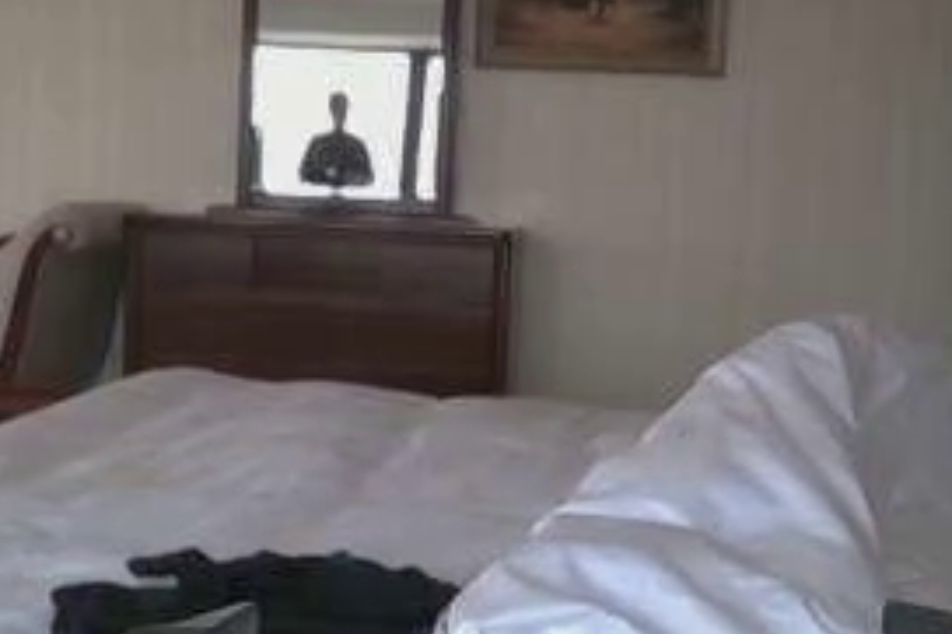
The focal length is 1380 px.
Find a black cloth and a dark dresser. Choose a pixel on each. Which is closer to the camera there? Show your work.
Black cloth: at (348, 621), depth ≈ 121.9 cm
Dark dresser: at (372, 299), depth ≈ 404.9 cm
Compare the depths: 121.9 < 404.9
Closer to the camera: black cloth
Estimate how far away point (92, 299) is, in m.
4.129
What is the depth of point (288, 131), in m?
4.477
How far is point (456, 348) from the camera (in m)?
4.040
